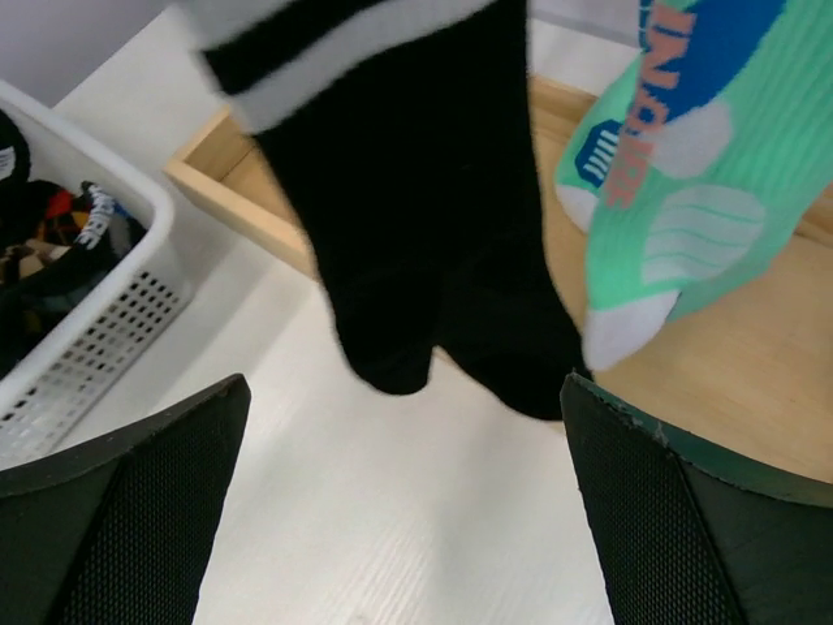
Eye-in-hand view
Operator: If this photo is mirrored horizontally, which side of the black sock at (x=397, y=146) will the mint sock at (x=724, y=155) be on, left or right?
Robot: Left
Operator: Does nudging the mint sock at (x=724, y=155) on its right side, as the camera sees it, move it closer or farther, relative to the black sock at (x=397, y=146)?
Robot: Closer
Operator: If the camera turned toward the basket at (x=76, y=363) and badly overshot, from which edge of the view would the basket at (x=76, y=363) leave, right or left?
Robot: Right
